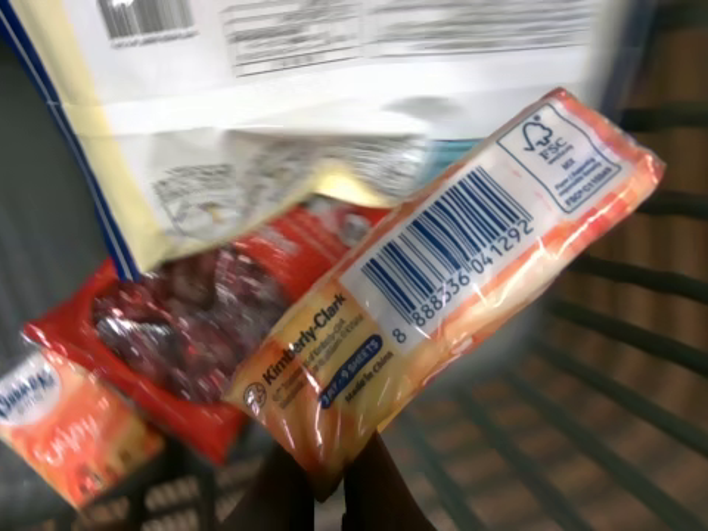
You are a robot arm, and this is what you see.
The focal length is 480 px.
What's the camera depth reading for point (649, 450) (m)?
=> 0.206
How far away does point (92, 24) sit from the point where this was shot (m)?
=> 0.134
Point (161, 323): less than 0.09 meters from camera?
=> no
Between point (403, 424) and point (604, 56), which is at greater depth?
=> point (403, 424)
